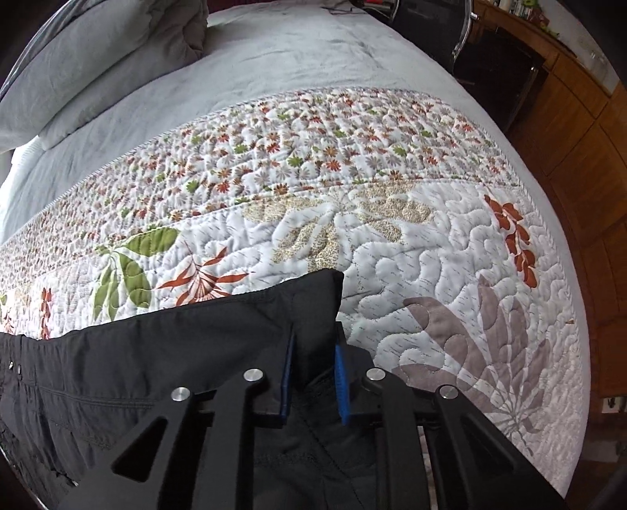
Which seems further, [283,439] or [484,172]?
[484,172]

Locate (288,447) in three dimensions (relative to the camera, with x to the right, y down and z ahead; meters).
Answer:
(-0.016, 0.110, 0.117)

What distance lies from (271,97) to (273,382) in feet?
1.00

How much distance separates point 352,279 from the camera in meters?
0.16

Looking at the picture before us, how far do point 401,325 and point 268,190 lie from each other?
0.15 m

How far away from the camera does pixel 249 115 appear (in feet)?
0.76

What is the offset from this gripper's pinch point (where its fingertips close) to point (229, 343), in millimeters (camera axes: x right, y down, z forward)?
(-55, 11, 10)

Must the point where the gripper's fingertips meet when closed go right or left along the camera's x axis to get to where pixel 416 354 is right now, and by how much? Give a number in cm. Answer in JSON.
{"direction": "right", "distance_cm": 6.6}

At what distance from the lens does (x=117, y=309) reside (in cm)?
16.5

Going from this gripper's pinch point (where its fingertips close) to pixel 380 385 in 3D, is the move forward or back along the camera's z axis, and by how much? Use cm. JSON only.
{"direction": "back", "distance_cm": 5.8}

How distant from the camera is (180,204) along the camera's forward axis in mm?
196

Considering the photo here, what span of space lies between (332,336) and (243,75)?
0.40 meters

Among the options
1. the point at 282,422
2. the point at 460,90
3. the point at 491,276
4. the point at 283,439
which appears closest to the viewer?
the point at 282,422

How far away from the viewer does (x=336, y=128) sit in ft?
0.70

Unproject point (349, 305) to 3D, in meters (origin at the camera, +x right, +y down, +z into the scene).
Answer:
(0.023, 0.024, 0.154)

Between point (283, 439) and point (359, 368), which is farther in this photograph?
point (283, 439)

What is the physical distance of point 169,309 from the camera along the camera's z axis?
0.15 metres

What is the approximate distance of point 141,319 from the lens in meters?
0.15

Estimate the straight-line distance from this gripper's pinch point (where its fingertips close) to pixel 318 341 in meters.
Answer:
0.01

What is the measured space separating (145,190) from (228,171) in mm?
111

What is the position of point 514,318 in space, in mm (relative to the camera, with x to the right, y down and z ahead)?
(164, 42, 144)

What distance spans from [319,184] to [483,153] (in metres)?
0.21

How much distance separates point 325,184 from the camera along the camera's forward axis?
18.9 cm

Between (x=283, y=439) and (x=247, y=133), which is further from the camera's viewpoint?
(x=247, y=133)

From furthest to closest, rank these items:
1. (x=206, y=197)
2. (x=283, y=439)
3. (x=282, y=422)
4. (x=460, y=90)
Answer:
1. (x=460, y=90)
2. (x=206, y=197)
3. (x=283, y=439)
4. (x=282, y=422)

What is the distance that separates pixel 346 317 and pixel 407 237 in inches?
2.83

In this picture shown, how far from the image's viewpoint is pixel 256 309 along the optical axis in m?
0.14
